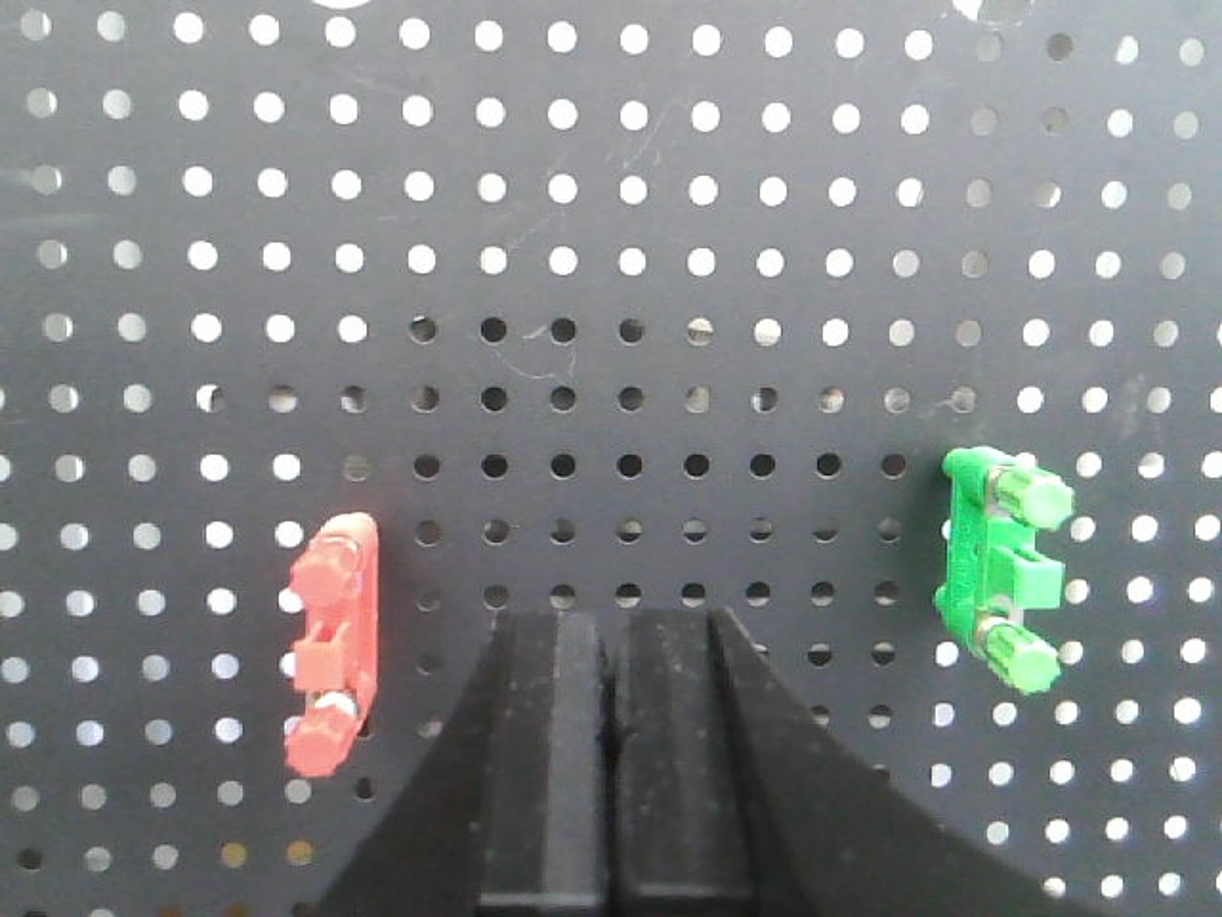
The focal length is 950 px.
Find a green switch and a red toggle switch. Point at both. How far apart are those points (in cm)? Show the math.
Green switch: pixel (1003, 572), depth ≈ 20.1 cm
Red toggle switch: pixel (335, 639), depth ≈ 19.5 cm
Gap in the image plane ≈ 14.0 cm
Depth gap = 20.1 − 19.5 = 0.6 cm
Total distance = √(gap in the image plane² + depth gap²) = √(14.0² + 0.6²) = 14.0 cm
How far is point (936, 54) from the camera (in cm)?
21.5
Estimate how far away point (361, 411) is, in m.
0.217
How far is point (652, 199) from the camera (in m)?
0.215
